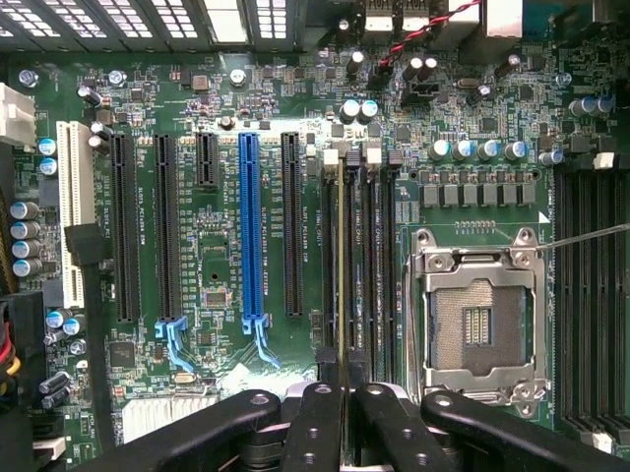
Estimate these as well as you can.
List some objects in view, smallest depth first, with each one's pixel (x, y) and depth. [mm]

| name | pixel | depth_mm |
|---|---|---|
| black flat cable | [85, 242] | 171 |
| white expansion slot | [75, 155] | 175 |
| silver cylindrical capacitor | [89, 95] | 179 |
| silver cylindrical capacitor | [18, 209] | 181 |
| silver cylindrical capacitor | [24, 249] | 181 |
| silver cylindrical capacitor | [21, 230] | 181 |
| silver cylindrical capacitor | [27, 267] | 181 |
| blue expansion slot | [255, 322] | 185 |
| black memory slot | [123, 216] | 186 |
| black expansion slot | [207, 148] | 186 |
| silver cylindrical capacitor | [61, 379] | 188 |
| silver cylindrical capacitor | [349, 110] | 189 |
| black expansion slot | [291, 167] | 190 |
| black expansion slot | [165, 218] | 190 |
| silver cylindrical capacitor | [440, 148] | 193 |
| silver cylindrical capacitor | [489, 149] | 194 |
| silver cylindrical capacitor | [462, 150] | 194 |
| silver cylindrical capacitor | [516, 150] | 195 |
| silver cylindrical capacitor | [588, 104] | 198 |
| silver CPU socket | [477, 314] | 202 |

